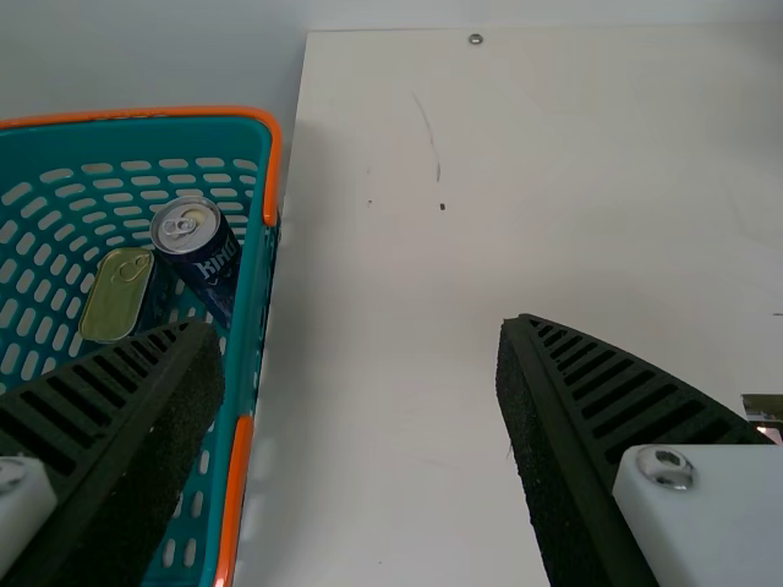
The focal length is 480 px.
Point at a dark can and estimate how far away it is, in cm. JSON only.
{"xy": [191, 232], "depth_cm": 36.4}
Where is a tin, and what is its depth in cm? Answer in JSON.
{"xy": [131, 286], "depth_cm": 46.6}
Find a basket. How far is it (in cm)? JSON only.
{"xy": [86, 177], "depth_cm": 42.9}
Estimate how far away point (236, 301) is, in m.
0.27
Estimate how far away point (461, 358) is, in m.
0.33
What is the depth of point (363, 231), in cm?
37.5
